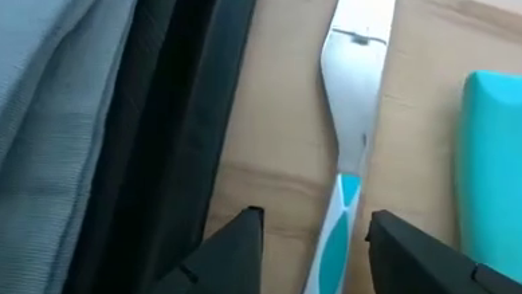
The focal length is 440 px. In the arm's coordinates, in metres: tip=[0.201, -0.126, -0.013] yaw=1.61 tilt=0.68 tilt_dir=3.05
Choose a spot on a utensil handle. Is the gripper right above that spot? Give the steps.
Utensil handle: pixel (328, 261)
Where the gripper would land: (322, 235)
Offset right in the image ≈ 0.002 m
Offset up in the image ≈ -0.006 m
Image right, in the arm's axes = (cos(yaw), sin(yaw)) = (cos(1.61), sin(1.61)) = (-0.039, 0.999)
Image up, in the arm's axes = (-sin(yaw), cos(yaw)) = (-0.999, -0.039)
Move = offset right · image right + offset up · image up = 0.002 · (-0.039, 0.999) + (-0.006) · (-0.999, -0.039) = (0.006, 0.002) m
New position = tip + move = (0.201, -0.126) + (0.006, 0.002) = (0.207, -0.124) m
Length of the move = √(0.006² + 0.002²) = 0.006 m
Lined up (within 0.02 m)? 0.006 < 0.02, so yes
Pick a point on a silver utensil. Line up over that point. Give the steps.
Silver utensil: pixel (354, 94)
Where the gripper would land: (322, 235)
Offset right in the image ≈ 0.011 m
Offset up in the image ≈ 0.041 m
Image right, in the arm's axes = (cos(yaw), sin(yaw)) = (cos(1.61), sin(1.61)) = (-0.039, 0.999)
Image up, in the arm's axes = (-sin(yaw), cos(yaw)) = (-0.999, -0.039)
Move = offset right · image right + offset up · image up = 0.011 · (-0.039, 0.999) + 0.041 · (-0.999, -0.039) = (-0.041, 0.009) m
New position = tip + move = (0.201, -0.126) + (-0.041, 0.009) = (0.160, -0.117) m
Length of the move = √((-0.041)² + 0.009²) = 0.042 m
Lined up before the move (within 0.02 m)? 0.042 ≥ 0.02, so no
